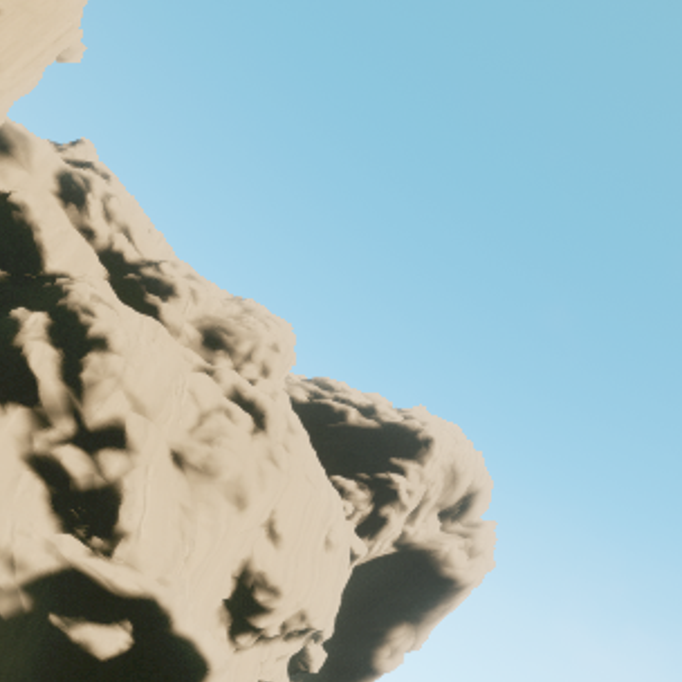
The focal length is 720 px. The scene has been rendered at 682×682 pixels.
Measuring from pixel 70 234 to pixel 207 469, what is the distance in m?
21.4

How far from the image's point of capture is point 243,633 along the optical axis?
3534 cm

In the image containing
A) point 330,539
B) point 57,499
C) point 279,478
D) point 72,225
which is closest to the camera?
point 57,499

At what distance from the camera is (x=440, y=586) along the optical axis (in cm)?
6641

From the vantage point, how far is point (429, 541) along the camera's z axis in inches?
2578

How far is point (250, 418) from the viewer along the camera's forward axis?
4160 centimetres

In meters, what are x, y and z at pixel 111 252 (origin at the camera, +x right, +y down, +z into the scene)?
(-15.08, -5.26, 53.35)

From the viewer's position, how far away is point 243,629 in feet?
116

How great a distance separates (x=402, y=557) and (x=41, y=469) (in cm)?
4017

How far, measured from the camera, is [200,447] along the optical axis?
3650cm

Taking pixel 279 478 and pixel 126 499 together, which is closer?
pixel 126 499

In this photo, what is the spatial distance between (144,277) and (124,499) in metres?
23.9

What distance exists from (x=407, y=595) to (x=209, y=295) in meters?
34.3

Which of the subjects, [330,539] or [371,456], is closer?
[330,539]

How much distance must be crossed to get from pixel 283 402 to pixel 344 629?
3140 cm

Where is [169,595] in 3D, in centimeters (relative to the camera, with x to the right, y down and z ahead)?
(-621, 950, 2622)

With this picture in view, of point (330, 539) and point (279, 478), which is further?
point (330, 539)

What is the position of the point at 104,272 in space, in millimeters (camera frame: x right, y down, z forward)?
(-14681, -3690, 50192)

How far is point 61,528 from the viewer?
28613 millimetres

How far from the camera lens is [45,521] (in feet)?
93.1

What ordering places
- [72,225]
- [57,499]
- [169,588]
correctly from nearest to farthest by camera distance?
1. [169,588]
2. [57,499]
3. [72,225]

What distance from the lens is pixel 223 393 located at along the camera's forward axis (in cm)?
4315

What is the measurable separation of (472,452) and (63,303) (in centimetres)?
4217
